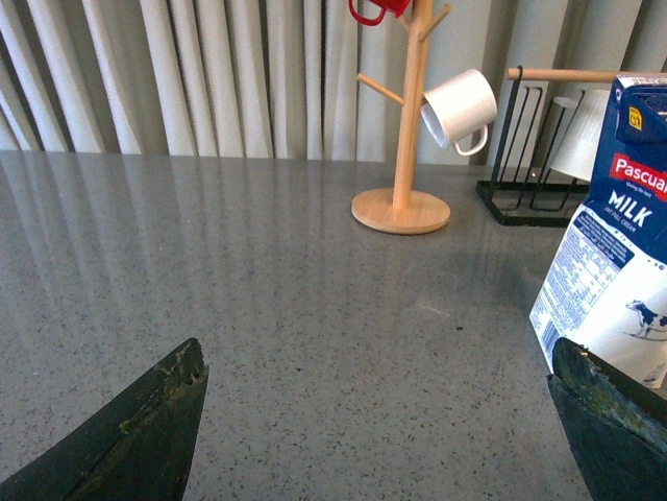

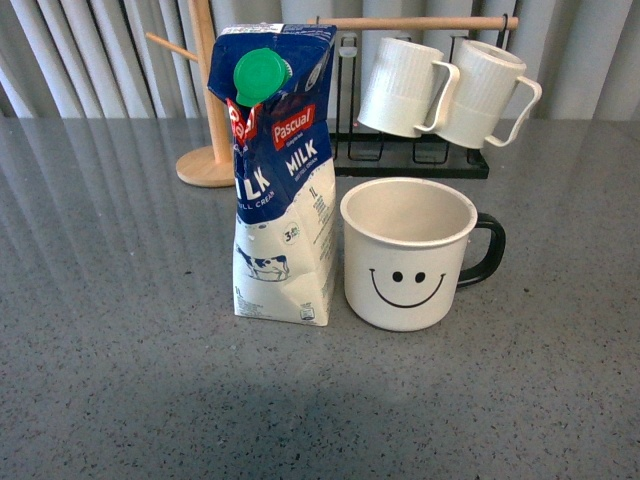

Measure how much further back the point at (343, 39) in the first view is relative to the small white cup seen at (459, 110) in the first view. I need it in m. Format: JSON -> {"estimate_m": 0.176}
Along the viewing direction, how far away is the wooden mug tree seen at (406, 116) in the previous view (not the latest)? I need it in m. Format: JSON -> {"estimate_m": 0.470}
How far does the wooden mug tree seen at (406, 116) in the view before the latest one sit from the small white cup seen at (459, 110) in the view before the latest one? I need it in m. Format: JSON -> {"estimate_m": 0.057}
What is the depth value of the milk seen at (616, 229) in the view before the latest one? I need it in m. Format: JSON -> {"estimate_m": 0.263}
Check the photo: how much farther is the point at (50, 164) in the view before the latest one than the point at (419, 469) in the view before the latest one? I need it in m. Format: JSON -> {"estimate_m": 0.438}
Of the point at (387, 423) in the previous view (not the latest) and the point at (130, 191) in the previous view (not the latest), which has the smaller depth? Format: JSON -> {"estimate": "point at (387, 423) in the previous view (not the latest)"}
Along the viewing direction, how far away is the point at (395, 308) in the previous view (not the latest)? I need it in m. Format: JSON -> {"estimate_m": 0.366}
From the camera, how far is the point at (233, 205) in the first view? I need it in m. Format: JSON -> {"estimate_m": 0.558}
